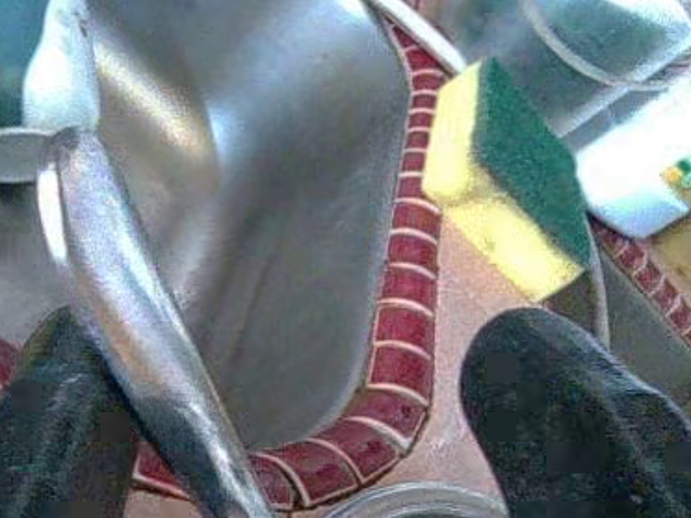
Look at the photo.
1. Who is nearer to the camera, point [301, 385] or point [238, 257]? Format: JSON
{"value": "point [301, 385]"}
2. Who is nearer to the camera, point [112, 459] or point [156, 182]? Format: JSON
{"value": "point [112, 459]"}
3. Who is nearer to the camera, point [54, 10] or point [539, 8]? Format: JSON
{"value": "point [54, 10]"}
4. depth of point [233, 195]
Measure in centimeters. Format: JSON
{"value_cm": 41.3}
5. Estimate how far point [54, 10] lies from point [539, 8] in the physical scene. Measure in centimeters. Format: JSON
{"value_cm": 21.7}
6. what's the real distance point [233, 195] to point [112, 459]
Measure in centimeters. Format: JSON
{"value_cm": 33.9}
